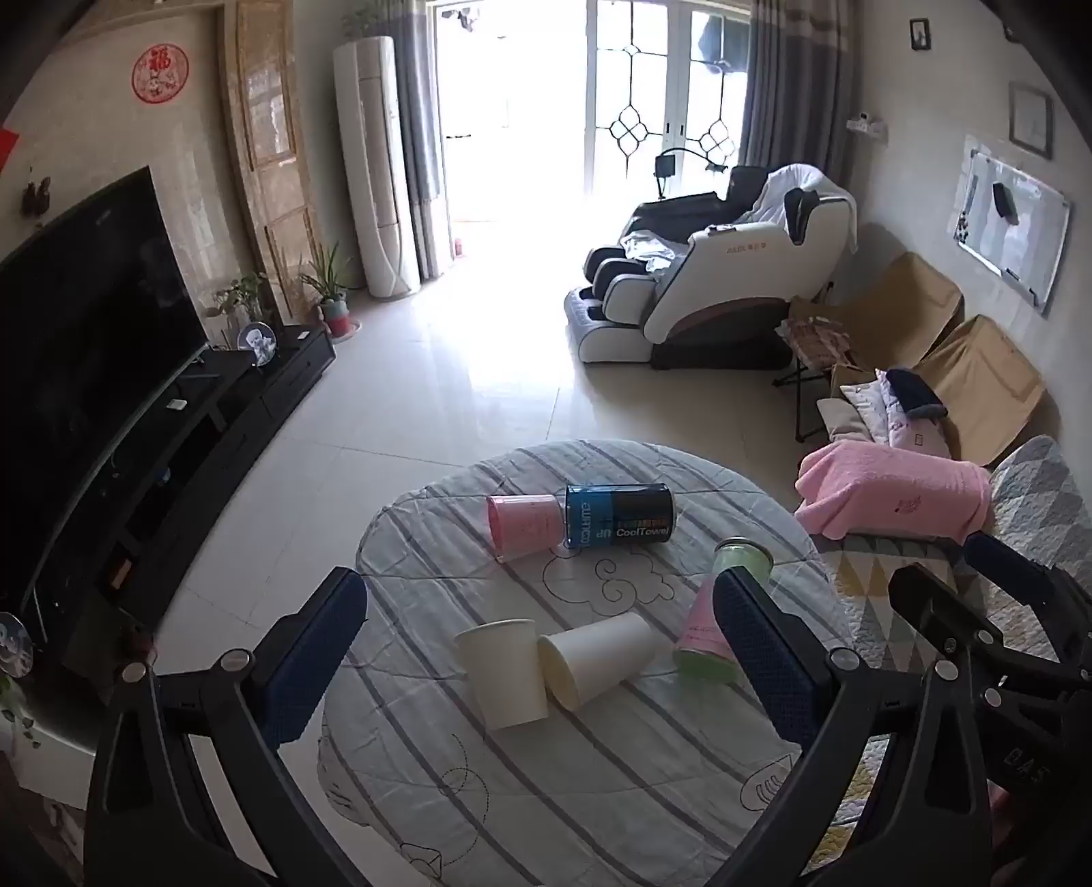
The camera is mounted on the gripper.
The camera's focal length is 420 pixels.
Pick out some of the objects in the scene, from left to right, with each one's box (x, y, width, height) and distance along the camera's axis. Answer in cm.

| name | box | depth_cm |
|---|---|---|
| potted plant | [206, 272, 62, 74] | 154.8 |
| potted plant | [300, 242, 52, 96] | 201.5 |
| white air conditioner | [334, 37, 86, 260] | 179.6 |
| white paper cup | [454, 619, 94, 111] | 30.6 |
| pink cup | [487, 495, 78, 68] | 40.6 |
| white paper cup | [538, 611, 121, 99] | 29.6 |
| white massage chair | [565, 164, 291, 205] | 149.4 |
| blue and black can | [566, 484, 109, 65] | 41.0 |
| pink and green can | [674, 537, 100, 146] | 30.8 |

